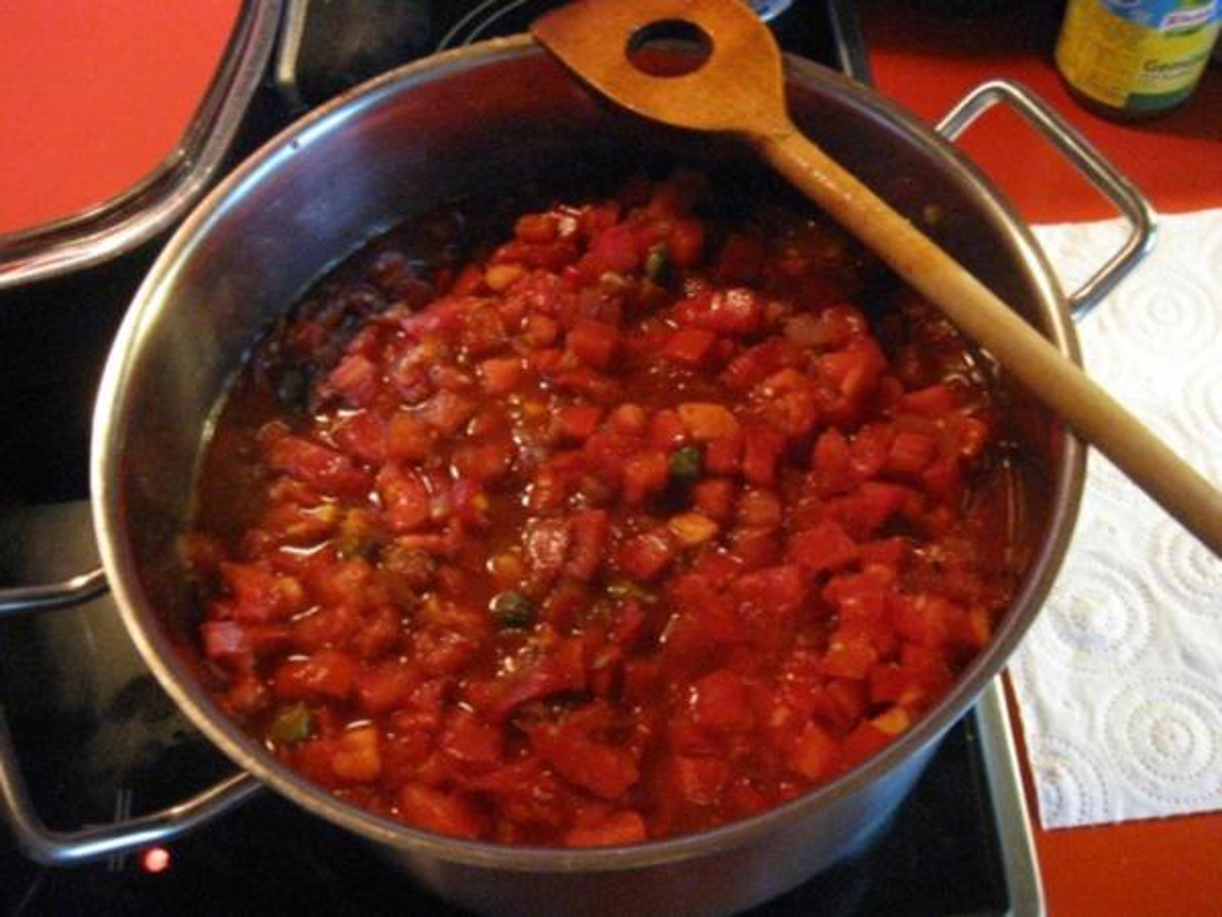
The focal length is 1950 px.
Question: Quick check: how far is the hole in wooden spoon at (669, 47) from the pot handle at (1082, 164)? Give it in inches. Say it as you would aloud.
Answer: five inches

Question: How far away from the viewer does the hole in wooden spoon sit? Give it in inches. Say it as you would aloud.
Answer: twenty-three inches

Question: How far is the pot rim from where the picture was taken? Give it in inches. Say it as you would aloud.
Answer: seventeen inches

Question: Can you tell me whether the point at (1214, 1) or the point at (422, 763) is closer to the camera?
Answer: the point at (422, 763)

